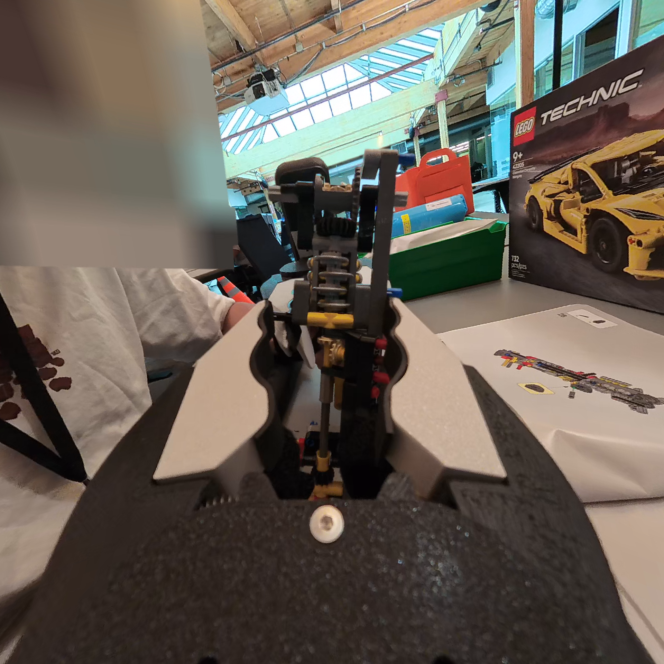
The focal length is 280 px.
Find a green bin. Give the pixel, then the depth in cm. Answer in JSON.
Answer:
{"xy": [449, 266], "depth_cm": 52.7}

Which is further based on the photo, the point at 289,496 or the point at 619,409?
the point at 619,409

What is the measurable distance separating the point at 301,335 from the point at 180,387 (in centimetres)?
12.5

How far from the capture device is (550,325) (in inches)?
13.77

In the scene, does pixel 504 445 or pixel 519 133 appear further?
pixel 519 133

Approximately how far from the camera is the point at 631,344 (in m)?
0.28

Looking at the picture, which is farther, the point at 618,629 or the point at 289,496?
the point at 289,496

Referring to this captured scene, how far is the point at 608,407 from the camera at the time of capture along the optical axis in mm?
206

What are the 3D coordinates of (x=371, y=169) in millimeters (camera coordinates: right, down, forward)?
(18, -74, 127)

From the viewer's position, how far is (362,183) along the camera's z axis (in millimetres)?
135

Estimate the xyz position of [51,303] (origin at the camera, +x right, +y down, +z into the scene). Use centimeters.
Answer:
(-28.4, -2.9, 28.2)

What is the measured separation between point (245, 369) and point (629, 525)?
222mm

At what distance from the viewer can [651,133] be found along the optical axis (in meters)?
0.28

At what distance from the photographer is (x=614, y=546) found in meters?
0.15

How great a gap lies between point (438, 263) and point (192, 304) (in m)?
0.43

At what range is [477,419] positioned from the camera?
73 mm

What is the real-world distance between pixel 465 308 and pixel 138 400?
0.49 m

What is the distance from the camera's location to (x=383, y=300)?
0.13 metres
